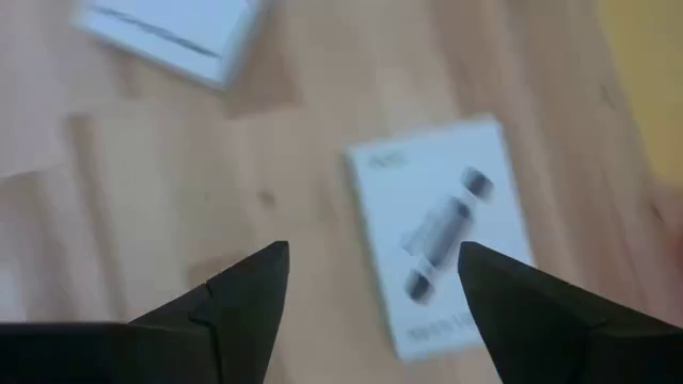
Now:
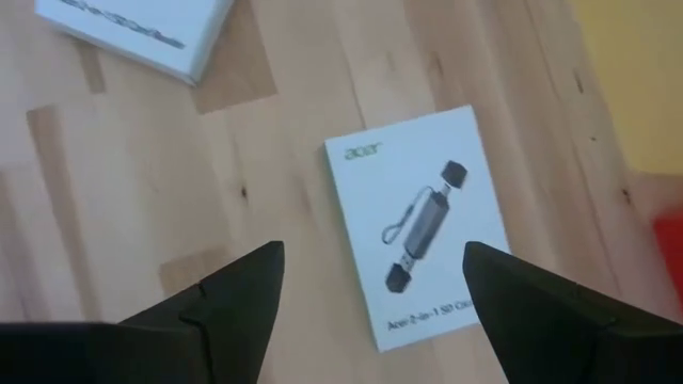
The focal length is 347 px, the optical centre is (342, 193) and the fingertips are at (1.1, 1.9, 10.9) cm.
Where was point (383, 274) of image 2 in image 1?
[403, 281]
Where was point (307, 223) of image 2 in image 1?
[329, 229]
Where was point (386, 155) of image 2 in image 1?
[409, 163]
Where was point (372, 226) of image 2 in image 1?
[394, 232]
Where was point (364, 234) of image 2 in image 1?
[386, 240]
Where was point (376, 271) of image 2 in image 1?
[396, 277]
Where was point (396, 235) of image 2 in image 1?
[415, 241]
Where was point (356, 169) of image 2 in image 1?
[381, 176]
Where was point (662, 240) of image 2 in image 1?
out of view
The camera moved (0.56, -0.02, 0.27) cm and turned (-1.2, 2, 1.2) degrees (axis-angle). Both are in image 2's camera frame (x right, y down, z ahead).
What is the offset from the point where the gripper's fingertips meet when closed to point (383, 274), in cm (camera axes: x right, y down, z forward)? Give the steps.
Same point in image 1: (403, 281)
Lens distortion: small
Corrected for the turn = (403, 281) rotated by (1.2, -2, -1.2) degrees = (392, 272)
Shift in x = 392 − 383 = 9 px, too small to triangulate
Depth ≈ 18.1 cm
Right of the camera = (x − centre x) × depth / focal length = (383 − 342) × 18.1 / 347 = 2.1 cm
Down from the camera = (y − centre y) × depth / focal length = (274 − 193) × 18.1 / 347 = 4.2 cm
Offset = (right, down, depth) − fingertips = (2.1, 4.2, 18.1) − (1.1, 1.9, 10.9) = (1.0, 2.3, 7.2) cm
Would the fingertips close on that exact spot? no
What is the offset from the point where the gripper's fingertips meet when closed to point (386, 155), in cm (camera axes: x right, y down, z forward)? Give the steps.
Same point in image 1: (409, 163)
Lens distortion: small
Corrected for the turn = (409, 163) rotated by (1.2, -2, -1.2) degrees = (396, 155)
Shift in x = 396 − 386 = 10 px
Pixels from centre = 396 − 342 = 54 px
Depth = (focal length × move right − pixels from centre × move ahead) / shift = (347 × 0.56 − 54 × 0.27) / 10 = (194.32 − 14.58) / 10 = 179.74 / 10 = 18.0 cm
Right of the camera = (x − centre x) × depth / focal length = (386 − 342) × 18.0 / 347 = 2.3 cm
Down from the camera = (y − centre y) × depth / focal length = (155 − 193) × 18.0 / 347 = -2.0 cm
Offset = (right, down, depth) − fingertips = (2.3, -2.0, 18.0) − (1.1, 1.9, 10.9) = (1.2, -3.9, 7.1) cm
Would the fingertips close on that exact spot? no
